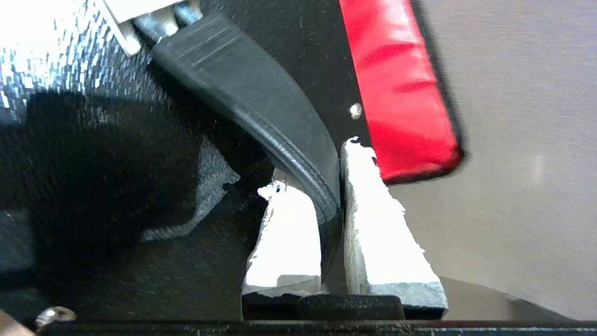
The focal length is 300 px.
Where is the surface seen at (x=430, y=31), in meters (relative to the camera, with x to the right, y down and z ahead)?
(0.117, -0.122, 0.269)

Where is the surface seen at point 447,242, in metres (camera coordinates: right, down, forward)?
(0.183, 0.092, 0.370)

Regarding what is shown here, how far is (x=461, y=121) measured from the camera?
0.286 metres

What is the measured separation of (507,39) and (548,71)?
0.037 m

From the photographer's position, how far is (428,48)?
27.7cm

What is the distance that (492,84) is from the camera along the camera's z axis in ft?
0.830

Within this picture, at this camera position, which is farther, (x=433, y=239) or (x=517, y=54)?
(x=433, y=239)

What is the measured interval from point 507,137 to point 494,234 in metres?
0.115

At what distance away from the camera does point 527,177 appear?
268 mm

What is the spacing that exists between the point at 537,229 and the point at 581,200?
5.0 cm

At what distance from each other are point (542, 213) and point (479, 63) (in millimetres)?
149

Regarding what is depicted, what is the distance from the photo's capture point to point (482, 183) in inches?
11.88

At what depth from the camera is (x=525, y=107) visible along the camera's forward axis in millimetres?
243

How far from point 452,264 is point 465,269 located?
0.016 metres

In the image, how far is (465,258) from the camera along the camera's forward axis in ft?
1.185

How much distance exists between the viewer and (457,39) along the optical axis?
10.09 inches

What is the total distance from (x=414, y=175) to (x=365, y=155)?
0.863 feet

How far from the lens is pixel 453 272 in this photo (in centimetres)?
38.7

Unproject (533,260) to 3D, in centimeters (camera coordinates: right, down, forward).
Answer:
(23.6, 9.2, 30.0)

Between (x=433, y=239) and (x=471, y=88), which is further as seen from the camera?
(x=433, y=239)

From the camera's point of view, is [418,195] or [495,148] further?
[418,195]
